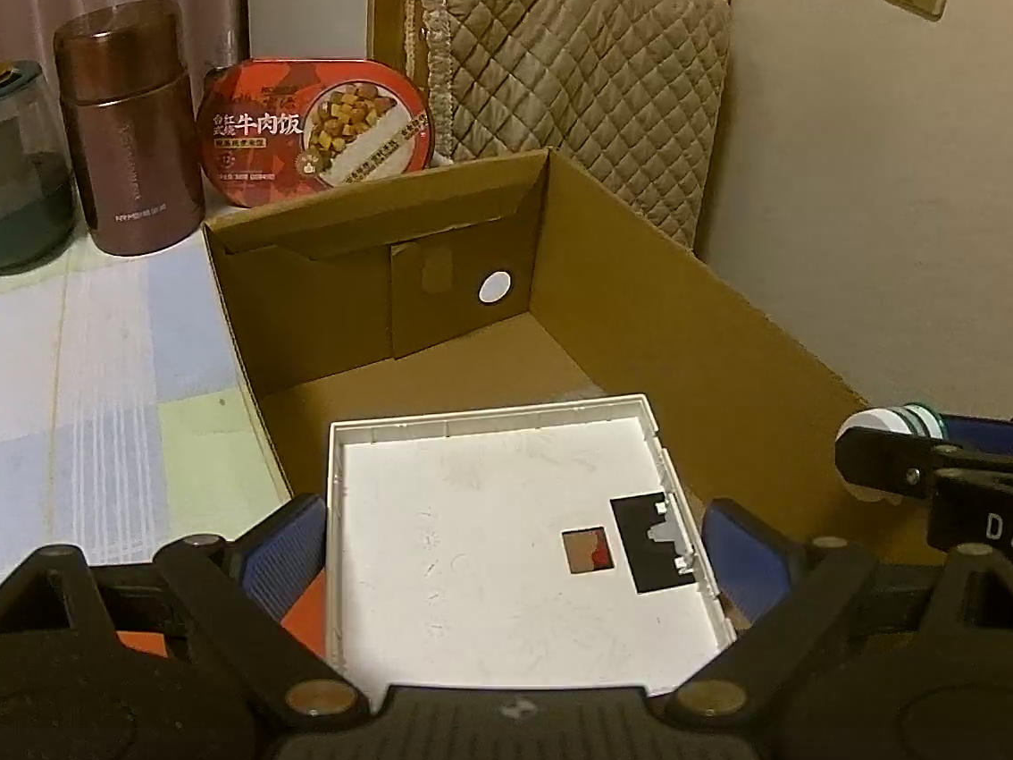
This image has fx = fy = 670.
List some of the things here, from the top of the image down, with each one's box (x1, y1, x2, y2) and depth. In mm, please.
brown thermos: [54, 0, 205, 256], 420 mm
red food package: [198, 60, 431, 207], 516 mm
cardboard box: [209, 151, 935, 562], 450 mm

